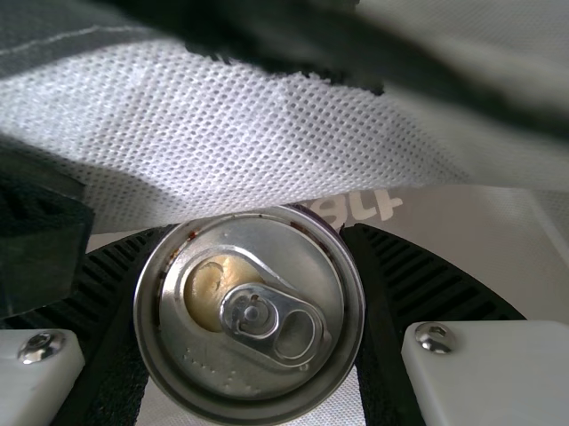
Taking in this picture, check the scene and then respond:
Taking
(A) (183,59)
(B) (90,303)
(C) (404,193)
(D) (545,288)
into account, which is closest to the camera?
(A) (183,59)

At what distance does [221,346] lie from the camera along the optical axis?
8.4cm

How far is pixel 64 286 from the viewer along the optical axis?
61 mm

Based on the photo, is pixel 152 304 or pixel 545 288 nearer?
pixel 152 304

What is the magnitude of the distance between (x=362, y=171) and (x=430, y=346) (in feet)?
0.115

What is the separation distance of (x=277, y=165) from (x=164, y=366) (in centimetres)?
5.5

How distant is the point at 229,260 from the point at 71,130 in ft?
0.145

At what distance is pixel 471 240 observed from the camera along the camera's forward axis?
0.851 feet

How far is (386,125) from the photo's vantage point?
2.66 inches

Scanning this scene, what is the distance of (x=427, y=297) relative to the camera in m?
0.080

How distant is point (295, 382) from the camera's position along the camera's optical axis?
0.084m

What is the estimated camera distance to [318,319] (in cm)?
8.4

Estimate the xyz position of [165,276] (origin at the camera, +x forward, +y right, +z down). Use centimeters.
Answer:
(8.6, -3.0, 1.6)

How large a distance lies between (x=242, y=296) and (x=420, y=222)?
22.6 cm

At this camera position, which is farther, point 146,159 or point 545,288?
point 545,288

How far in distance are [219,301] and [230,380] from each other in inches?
0.75

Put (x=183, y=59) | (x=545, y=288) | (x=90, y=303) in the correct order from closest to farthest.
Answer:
(x=183, y=59) → (x=90, y=303) → (x=545, y=288)

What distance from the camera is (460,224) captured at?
26.6 cm

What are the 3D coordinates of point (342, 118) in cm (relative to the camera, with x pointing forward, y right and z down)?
(6.5, 1.1, -1.7)

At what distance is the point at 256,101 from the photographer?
6.0 cm

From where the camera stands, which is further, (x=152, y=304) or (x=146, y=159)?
(x=152, y=304)

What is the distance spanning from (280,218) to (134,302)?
40mm

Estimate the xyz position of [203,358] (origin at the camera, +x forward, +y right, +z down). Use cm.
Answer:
(8.4, -2.0, 3.5)
